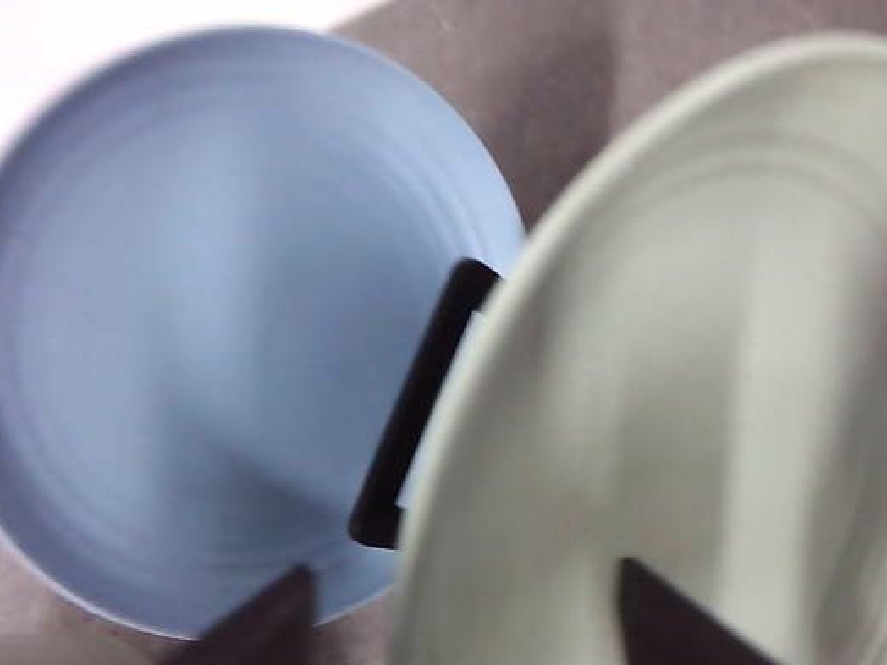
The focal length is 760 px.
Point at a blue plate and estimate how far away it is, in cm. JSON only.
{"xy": [202, 263], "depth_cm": 25.2}
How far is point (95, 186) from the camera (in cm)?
22.6
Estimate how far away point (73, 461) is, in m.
0.233
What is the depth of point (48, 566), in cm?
22.6
